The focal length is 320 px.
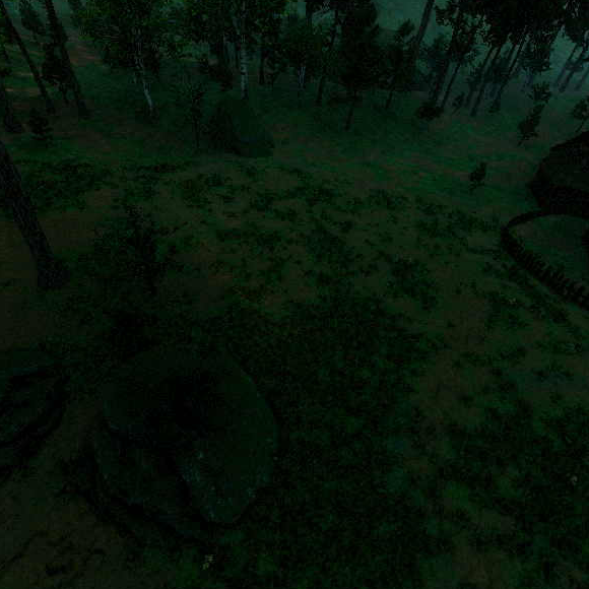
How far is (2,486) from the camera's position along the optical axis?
41.7 feet

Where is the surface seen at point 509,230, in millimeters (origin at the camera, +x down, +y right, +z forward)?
(-6662, 22106, 32429)

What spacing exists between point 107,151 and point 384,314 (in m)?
34.1

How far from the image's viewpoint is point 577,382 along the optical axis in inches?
693

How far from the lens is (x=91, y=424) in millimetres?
14543

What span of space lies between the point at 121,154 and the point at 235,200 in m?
15.8

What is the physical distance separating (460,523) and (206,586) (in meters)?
9.73

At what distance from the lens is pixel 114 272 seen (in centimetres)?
2139

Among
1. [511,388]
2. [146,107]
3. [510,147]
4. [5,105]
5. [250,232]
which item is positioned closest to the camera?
[511,388]

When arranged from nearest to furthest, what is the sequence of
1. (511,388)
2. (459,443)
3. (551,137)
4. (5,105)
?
1. (459,443)
2. (511,388)
3. (5,105)
4. (551,137)

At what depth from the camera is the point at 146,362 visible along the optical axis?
13.5 metres

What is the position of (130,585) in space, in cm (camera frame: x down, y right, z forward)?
(961, -540, 1122)

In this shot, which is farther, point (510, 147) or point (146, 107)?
point (510, 147)

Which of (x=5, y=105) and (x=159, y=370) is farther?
(x=5, y=105)

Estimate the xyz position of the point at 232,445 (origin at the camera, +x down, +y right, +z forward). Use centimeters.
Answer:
(605, -249, 1336)

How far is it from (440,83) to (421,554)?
60.5m

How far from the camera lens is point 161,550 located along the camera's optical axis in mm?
11921

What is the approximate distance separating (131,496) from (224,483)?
3.22 m

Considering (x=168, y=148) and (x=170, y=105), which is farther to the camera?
(x=170, y=105)

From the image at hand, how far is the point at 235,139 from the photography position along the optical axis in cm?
3840

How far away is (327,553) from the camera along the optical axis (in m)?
12.2

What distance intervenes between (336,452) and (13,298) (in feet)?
64.2

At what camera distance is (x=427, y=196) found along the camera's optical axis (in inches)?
1430
